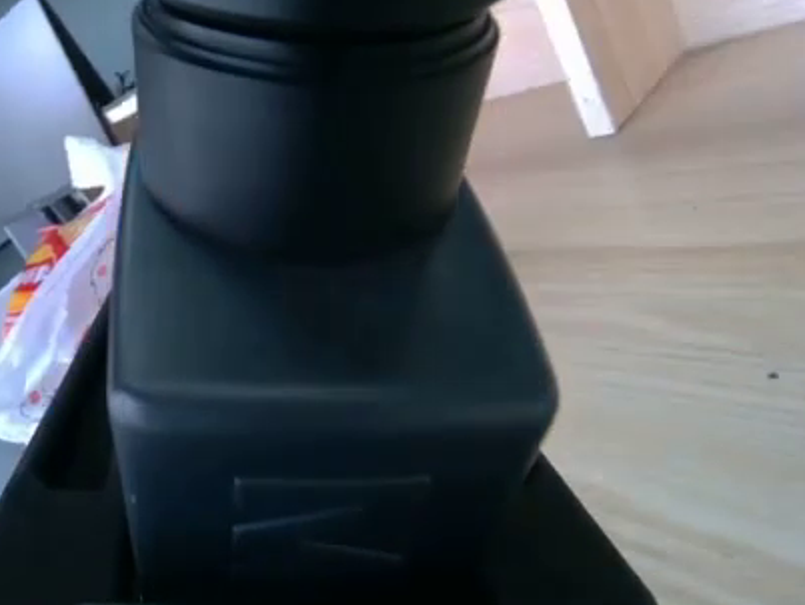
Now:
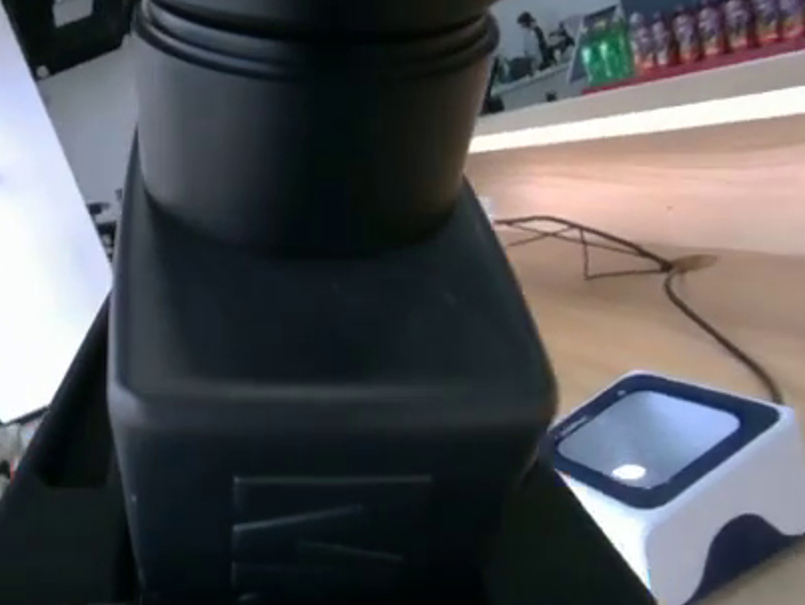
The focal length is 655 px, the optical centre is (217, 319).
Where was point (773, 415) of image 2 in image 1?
hidden
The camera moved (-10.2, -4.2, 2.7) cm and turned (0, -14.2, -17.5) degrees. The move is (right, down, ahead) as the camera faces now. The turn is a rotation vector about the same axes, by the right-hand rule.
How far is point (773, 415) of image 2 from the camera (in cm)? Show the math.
Same point in image 1: hidden, so can't triangulate
Depth ≈ 28.9 cm
